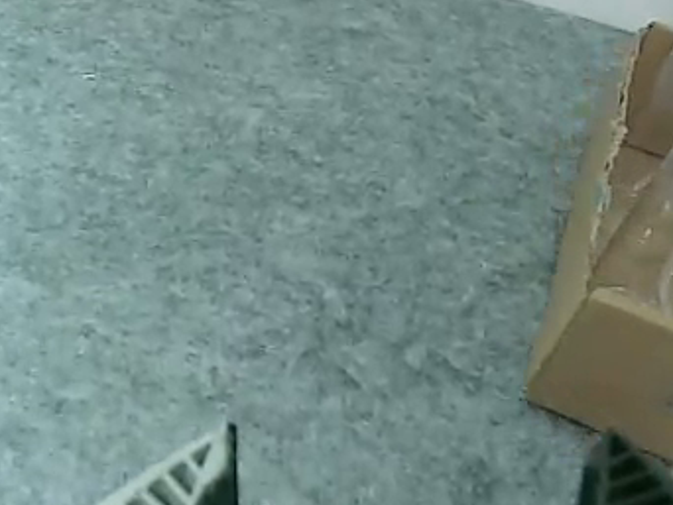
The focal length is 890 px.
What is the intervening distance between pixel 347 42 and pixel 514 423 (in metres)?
0.22

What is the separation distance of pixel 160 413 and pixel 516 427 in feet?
0.40

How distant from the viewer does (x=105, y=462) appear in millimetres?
269

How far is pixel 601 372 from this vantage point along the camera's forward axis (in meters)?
0.30

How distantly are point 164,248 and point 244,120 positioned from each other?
0.08 metres

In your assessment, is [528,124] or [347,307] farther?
[528,124]

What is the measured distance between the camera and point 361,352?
316 millimetres

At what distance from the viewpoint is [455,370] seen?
1.047 ft

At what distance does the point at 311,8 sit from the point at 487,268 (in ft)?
0.58

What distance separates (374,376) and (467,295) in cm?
5.8

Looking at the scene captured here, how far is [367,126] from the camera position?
1.316ft

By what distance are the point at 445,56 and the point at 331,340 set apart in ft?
0.64

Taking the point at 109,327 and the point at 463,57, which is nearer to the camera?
the point at 109,327

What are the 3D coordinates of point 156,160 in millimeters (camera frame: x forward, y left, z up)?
(361, 72, 37)

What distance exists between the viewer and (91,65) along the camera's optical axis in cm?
39.2

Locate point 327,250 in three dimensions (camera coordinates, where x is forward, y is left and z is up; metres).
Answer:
(0.346, 0.003, 0.001)

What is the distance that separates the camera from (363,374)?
31.0 cm

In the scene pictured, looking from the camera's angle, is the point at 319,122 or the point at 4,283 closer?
the point at 4,283

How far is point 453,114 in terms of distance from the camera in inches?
16.54

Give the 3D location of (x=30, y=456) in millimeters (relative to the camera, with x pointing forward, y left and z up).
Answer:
(265, 92, -62)

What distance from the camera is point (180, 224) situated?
0.34 metres
